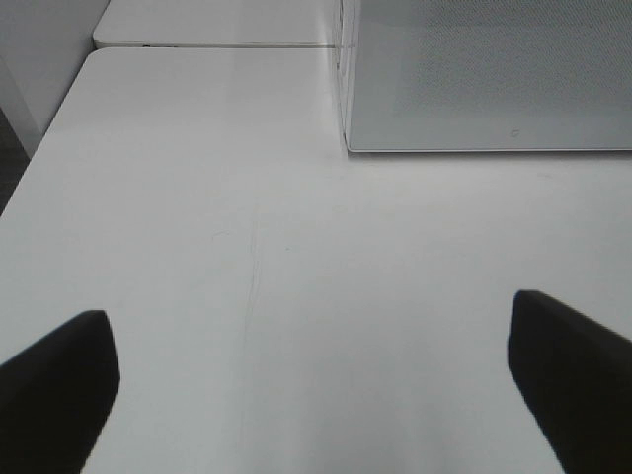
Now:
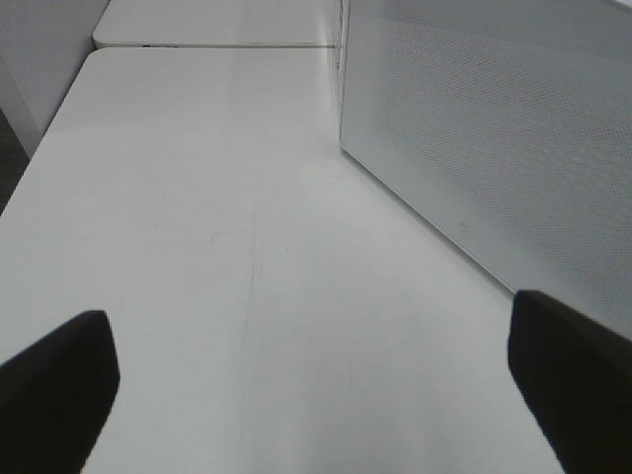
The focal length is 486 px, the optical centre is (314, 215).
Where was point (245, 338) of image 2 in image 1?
[246, 338]
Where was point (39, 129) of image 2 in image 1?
[39, 129]
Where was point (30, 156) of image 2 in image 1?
[30, 156]
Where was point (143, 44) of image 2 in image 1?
[143, 44]
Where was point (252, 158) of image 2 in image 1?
[252, 158]
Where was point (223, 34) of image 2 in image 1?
[223, 34]
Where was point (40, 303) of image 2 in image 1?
[41, 304]
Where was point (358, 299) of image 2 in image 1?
[360, 299]
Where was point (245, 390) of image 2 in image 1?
[247, 390]
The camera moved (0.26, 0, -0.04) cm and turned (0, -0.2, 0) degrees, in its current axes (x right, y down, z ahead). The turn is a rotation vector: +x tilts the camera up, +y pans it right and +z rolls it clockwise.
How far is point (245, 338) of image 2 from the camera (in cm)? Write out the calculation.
In image 1: (246, 338)
Lens distortion: small
Without the rotation = (246, 338) rotated by (0, 0.2, 0) degrees = (248, 338)
Shift in x = 248 − 245 = 3 px, too small to triangulate
Estimated depth ≈ 40.0 cm
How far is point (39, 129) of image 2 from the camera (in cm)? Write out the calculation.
In image 1: (39, 129)
Lens distortion: small
Without the rotation = (39, 129) rotated by (0, 0.2, 0) degrees = (41, 129)
Shift in x = 41 − 39 = 2 px, too small to triangulate
Estimated depth ≈ 58.5 cm
